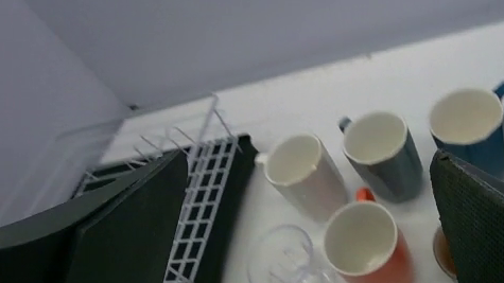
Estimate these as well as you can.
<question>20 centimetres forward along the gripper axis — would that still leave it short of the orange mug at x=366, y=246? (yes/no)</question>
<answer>No.</answer>
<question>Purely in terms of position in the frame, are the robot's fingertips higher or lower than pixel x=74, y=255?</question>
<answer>Higher.</answer>
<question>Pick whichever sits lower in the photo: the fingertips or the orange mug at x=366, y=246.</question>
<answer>The orange mug at x=366, y=246.</answer>
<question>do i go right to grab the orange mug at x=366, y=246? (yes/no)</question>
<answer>Yes.</answer>
